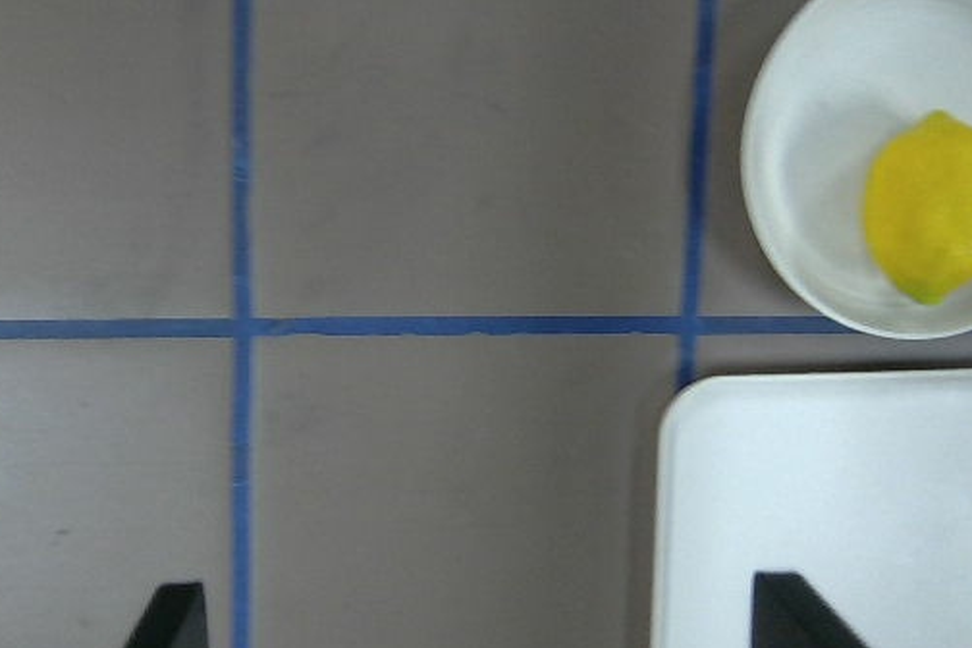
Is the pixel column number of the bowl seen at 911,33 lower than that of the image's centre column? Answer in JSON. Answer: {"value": "no"}
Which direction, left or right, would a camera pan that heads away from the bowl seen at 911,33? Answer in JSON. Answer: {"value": "left"}
